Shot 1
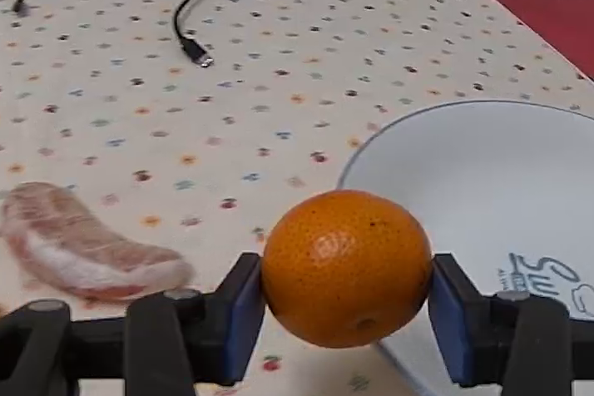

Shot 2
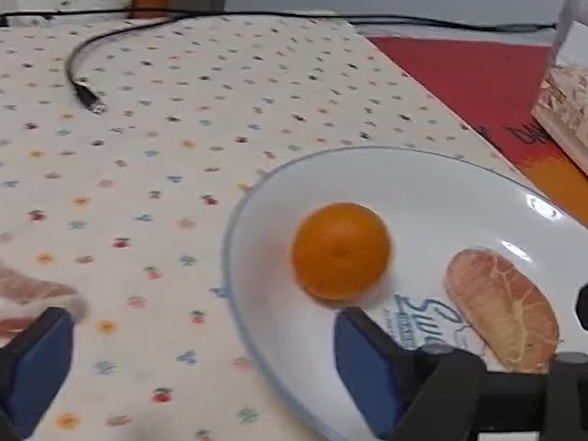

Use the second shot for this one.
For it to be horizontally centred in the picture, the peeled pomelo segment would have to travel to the left.
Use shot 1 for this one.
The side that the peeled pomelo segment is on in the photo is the left.
